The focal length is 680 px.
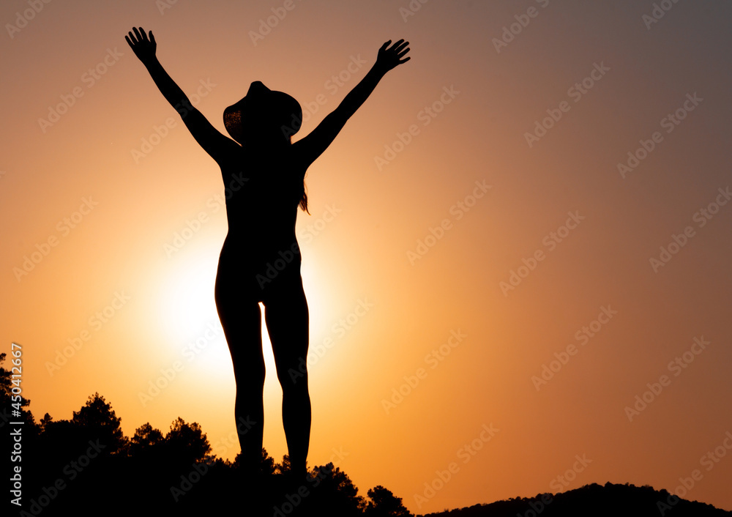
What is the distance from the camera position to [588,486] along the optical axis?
12758 millimetres

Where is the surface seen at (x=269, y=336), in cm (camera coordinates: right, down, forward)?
(-91, 73, 645)

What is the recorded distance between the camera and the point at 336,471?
13.5m

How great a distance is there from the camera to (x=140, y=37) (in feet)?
21.8

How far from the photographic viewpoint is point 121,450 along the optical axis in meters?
14.2

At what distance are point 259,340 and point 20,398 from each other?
436 centimetres

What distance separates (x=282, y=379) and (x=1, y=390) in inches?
727

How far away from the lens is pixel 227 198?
6.51 m

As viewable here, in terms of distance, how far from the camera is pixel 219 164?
655 centimetres

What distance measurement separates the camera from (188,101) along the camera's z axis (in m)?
6.42

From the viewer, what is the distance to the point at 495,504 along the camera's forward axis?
15.7 meters

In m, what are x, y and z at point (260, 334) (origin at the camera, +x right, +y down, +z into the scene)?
(-0.98, 0.71, 6.41)

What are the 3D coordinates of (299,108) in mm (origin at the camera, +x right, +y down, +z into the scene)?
(-659, -1481, 6742)

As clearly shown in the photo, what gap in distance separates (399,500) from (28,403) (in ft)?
36.6

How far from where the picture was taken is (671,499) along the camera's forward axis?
11.8 m

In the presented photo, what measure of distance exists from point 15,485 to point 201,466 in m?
1.86

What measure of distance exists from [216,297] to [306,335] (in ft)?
3.01
